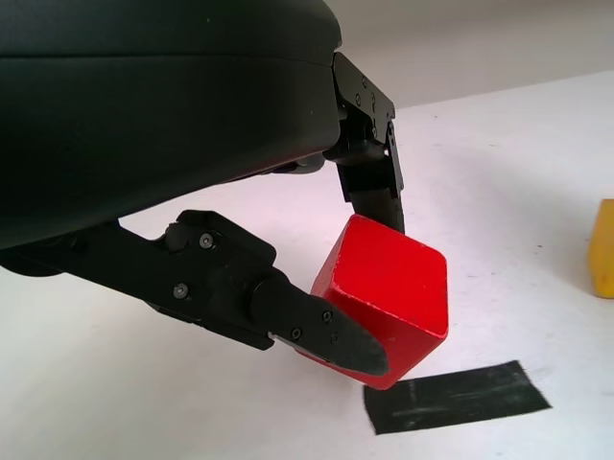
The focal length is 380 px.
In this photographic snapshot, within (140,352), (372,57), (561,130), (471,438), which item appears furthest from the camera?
(372,57)

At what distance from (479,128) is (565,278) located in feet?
0.81

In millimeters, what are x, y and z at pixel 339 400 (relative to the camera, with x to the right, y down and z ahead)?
(18, 98, 211)

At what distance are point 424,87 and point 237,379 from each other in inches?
18.76

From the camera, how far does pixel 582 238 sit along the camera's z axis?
0.27 metres

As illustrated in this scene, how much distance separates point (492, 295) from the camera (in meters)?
0.24

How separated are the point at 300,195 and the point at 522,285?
8.86 inches

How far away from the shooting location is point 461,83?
1.745ft

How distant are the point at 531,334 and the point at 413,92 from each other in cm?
42.1

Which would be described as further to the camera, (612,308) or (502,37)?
(502,37)

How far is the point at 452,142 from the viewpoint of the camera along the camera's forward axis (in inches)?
16.61

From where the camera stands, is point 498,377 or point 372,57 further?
point 372,57

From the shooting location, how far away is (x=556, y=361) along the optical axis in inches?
7.82

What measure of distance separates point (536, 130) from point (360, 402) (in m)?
0.36

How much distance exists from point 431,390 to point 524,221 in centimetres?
16.8

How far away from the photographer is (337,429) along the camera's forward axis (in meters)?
0.20

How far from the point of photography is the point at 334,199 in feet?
1.25

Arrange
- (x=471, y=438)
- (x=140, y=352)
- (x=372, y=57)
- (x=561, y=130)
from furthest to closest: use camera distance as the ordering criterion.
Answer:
1. (x=372, y=57)
2. (x=561, y=130)
3. (x=140, y=352)
4. (x=471, y=438)

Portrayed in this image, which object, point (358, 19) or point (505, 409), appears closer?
point (505, 409)

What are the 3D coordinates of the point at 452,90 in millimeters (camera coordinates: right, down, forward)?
(210, -195, 537)

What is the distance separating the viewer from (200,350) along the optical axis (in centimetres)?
25.8

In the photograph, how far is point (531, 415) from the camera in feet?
0.59

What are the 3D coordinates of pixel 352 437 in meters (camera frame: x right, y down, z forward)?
(0.024, 0.109, 0.192)
